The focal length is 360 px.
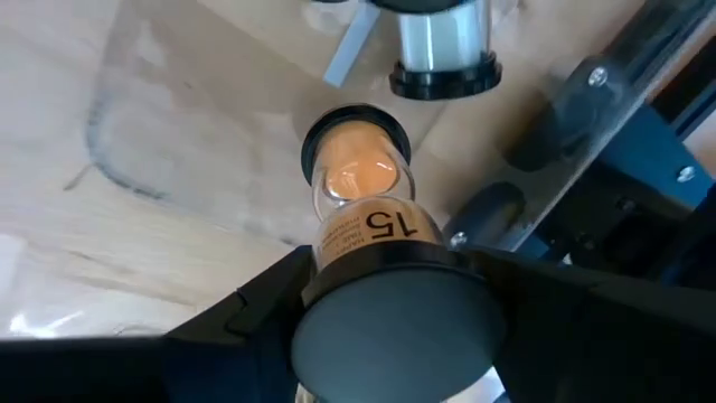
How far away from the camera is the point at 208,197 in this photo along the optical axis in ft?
0.61

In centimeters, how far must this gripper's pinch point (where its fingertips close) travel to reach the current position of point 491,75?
8.8

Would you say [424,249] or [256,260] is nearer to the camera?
[424,249]

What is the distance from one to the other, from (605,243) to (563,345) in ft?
0.39

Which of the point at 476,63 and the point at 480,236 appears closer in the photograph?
the point at 476,63

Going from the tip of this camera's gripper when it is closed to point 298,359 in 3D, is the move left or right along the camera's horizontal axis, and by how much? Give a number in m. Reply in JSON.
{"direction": "left", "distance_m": 0.022}

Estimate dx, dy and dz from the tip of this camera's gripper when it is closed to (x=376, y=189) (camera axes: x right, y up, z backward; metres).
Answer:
(-0.004, 0.022, -0.004)

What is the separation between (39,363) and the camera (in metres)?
0.04

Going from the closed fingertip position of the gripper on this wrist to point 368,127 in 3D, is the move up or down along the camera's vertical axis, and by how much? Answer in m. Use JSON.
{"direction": "up", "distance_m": 0.046}

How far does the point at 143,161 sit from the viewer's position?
17.1 cm

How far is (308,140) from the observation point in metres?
0.15

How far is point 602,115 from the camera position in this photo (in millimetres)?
184

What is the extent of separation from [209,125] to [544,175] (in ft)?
0.55

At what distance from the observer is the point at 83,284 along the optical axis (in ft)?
0.64

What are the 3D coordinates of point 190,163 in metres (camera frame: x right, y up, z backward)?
(-0.081, 0.017, -0.177)

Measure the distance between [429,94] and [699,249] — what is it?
10.5 cm

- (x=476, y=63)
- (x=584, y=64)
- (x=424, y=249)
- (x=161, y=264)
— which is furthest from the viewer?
(x=161, y=264)

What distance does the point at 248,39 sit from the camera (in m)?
0.16

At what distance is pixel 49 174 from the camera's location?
0.17 metres

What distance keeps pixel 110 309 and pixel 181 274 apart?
4.7 cm

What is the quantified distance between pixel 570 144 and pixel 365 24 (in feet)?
0.39

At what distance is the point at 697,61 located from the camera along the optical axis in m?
0.20

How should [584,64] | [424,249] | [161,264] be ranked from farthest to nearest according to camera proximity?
[161,264] > [584,64] > [424,249]

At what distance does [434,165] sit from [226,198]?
0.12 meters

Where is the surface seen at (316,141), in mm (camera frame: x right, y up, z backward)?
(-16, 23, -145)

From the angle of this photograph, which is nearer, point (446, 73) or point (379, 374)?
point (379, 374)

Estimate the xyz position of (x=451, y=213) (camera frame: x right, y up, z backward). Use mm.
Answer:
(59, -9, -226)
